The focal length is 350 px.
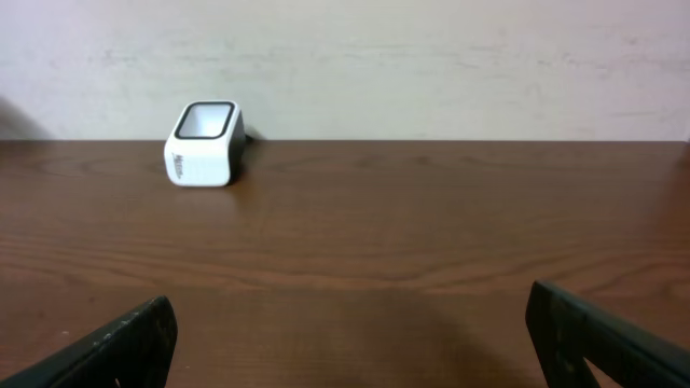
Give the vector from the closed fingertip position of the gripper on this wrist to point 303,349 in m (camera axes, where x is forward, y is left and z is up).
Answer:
(0.174, 0.029, -0.086)

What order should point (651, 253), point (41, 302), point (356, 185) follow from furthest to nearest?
point (356, 185) > point (651, 253) > point (41, 302)

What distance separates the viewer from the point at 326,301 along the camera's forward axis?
12.20 inches

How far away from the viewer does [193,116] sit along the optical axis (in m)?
0.489

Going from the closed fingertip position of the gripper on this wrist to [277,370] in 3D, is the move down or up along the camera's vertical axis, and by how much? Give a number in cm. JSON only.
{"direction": "down", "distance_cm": 9.6}

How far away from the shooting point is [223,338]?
0.278m

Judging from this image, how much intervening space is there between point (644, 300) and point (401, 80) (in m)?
0.395

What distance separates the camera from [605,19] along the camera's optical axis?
475mm

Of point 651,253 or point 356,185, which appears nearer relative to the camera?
point 651,253

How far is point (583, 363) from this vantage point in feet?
0.256

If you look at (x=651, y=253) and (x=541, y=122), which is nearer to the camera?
(x=651, y=253)

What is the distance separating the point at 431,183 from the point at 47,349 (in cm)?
43.2

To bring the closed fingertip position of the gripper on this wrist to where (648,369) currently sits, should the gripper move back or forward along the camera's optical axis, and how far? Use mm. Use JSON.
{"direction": "back", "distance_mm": 36}

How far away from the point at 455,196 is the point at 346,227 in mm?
154

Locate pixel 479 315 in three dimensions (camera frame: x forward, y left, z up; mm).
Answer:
(294, -116, -104)

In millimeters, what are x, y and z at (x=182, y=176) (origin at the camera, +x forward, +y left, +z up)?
(468, 213, 22)

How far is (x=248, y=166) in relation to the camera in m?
0.531

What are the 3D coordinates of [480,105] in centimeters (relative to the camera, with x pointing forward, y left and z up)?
(54.9, -21.8, 13.8)

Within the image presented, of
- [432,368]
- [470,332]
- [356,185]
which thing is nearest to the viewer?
[432,368]

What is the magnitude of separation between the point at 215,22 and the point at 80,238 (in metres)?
0.343

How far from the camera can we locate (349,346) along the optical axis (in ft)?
0.889

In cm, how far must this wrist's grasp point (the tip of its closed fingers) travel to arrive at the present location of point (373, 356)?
19.2

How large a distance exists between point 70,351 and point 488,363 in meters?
0.268

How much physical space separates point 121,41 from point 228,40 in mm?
169

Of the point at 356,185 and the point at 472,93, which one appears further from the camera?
the point at 472,93

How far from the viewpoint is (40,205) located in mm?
450

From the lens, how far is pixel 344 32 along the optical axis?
506 mm
